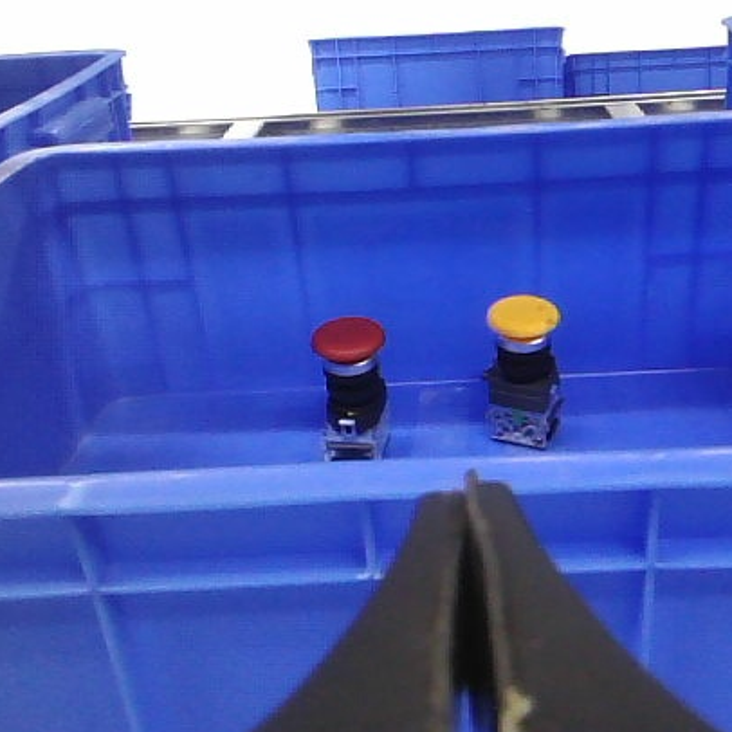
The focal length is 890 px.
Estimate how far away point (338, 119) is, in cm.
118.0
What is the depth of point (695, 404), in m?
0.522
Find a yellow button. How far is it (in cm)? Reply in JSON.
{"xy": [525, 320], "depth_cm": 46.7}
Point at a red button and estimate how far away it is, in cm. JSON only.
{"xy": [350, 345], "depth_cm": 45.8}
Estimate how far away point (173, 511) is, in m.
0.211
